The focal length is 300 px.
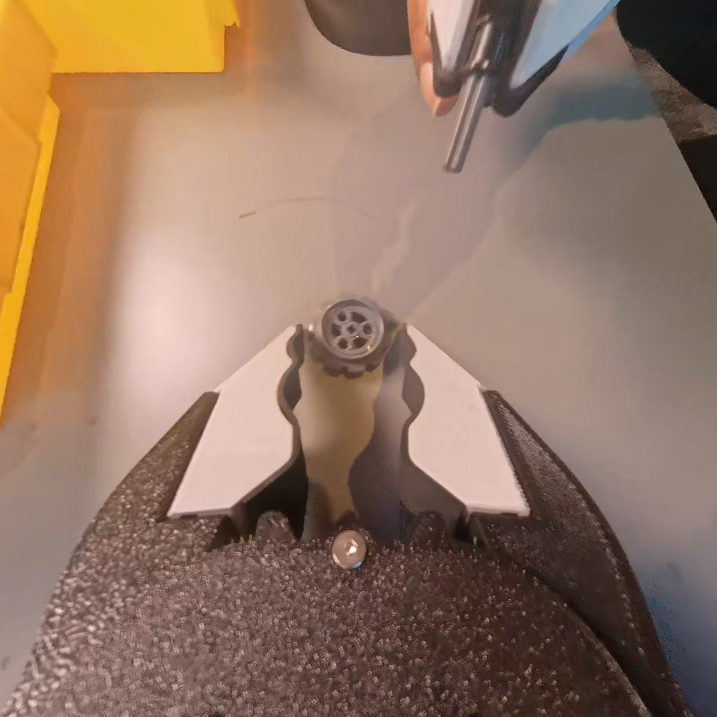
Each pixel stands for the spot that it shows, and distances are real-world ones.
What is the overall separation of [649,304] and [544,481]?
167mm

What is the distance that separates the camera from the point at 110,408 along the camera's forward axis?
14.1cm

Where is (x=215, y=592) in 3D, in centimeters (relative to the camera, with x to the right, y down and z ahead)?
(-2.2, 3.6, 4.7)

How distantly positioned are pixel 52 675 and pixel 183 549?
19mm

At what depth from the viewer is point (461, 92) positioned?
2.36 inches

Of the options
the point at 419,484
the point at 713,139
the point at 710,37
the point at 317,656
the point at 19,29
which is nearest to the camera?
the point at 317,656

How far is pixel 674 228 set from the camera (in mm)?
182

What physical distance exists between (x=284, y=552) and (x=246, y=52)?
286 millimetres

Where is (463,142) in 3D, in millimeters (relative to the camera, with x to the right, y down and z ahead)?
(21, -43, 60)

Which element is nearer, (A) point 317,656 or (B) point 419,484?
(A) point 317,656

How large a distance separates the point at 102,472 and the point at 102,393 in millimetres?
36

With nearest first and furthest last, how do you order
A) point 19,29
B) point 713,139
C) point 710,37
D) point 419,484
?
point 419,484 < point 19,29 < point 710,37 < point 713,139

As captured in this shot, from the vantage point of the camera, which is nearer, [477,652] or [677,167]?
[477,652]

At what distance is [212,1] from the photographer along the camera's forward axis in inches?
6.20

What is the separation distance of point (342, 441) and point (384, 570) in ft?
0.309

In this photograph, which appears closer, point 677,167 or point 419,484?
point 419,484

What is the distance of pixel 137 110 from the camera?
0.602ft

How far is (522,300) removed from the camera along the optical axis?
0.166 meters

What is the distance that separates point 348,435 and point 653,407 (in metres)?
0.156

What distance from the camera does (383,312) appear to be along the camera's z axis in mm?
160

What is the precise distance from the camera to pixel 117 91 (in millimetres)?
186

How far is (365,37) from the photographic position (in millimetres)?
196

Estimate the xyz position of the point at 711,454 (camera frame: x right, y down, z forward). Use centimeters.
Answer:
(17.5, 4.8, 14.9)
